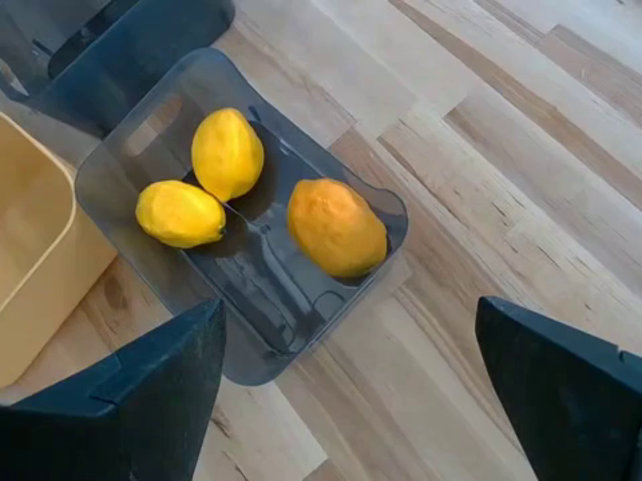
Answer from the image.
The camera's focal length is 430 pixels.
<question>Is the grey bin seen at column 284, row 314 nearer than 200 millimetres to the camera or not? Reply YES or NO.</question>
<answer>NO</answer>
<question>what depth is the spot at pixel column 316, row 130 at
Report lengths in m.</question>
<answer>0.352</answer>
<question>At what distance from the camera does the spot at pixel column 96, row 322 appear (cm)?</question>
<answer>35.4</answer>
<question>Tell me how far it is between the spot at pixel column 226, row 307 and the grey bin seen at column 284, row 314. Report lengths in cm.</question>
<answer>4.6</answer>
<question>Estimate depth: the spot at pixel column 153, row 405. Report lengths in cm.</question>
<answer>6.7</answer>
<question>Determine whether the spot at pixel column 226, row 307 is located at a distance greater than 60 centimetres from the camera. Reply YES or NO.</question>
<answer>NO</answer>
